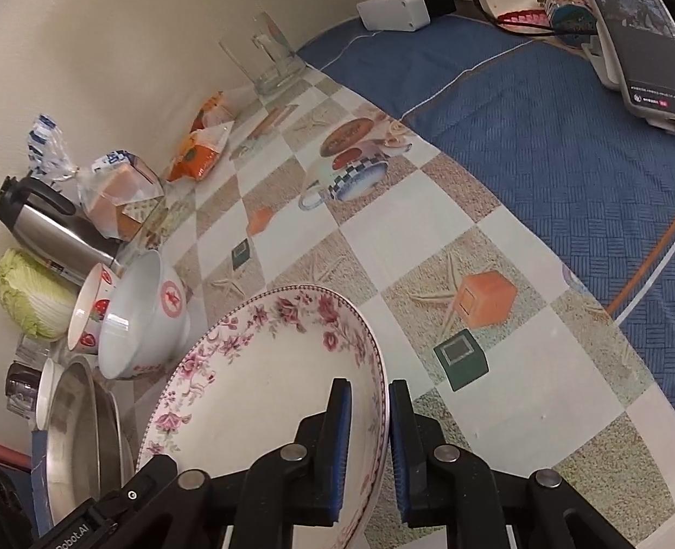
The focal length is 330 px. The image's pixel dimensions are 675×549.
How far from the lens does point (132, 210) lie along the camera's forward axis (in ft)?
1.445

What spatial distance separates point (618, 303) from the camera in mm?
110

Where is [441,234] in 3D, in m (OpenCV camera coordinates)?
(0.057, -0.022, 0.177)

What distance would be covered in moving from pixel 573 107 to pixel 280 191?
24.4cm

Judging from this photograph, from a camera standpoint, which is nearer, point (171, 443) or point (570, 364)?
point (570, 364)

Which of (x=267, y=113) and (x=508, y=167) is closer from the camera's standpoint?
(x=508, y=167)

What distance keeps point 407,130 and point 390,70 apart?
118 millimetres

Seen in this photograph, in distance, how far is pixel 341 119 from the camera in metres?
0.290

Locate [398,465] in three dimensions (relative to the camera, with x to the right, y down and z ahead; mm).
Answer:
(15, 48, 73)

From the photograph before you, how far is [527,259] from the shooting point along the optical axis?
5.67 inches

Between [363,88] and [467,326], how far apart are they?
0.877 ft

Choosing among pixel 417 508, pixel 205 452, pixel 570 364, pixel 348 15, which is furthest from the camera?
pixel 348 15

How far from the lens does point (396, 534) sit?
0.115 metres

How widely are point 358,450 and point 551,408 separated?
0.271ft

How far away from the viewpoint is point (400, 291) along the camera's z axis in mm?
175

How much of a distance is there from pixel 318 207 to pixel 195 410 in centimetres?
16.6

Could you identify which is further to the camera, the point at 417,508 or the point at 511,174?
the point at 511,174

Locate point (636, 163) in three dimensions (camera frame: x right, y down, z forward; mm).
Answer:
(172, -71, 129)

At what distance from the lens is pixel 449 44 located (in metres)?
0.275

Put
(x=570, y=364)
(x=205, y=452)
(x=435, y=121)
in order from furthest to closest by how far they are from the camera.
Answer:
(x=435, y=121) → (x=205, y=452) → (x=570, y=364)

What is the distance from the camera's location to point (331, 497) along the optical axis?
0.064 meters

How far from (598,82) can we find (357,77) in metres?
0.242

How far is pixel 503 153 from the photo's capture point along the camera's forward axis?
18.1 cm
